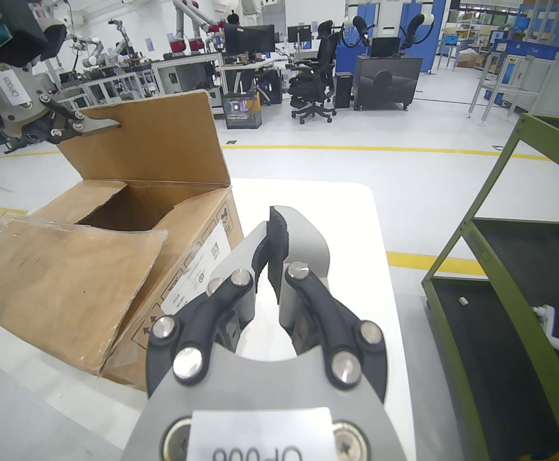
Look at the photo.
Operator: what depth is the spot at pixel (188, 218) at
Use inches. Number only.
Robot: 10.3
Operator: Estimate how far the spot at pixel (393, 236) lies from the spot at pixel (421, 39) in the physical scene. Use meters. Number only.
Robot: 3.206
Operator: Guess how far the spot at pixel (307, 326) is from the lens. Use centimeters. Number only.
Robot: 7.7
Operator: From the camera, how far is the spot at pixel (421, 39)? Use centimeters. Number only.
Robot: 256.1
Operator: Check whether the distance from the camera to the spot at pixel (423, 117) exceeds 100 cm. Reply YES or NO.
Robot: YES.
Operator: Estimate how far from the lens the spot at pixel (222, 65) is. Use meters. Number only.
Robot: 2.659
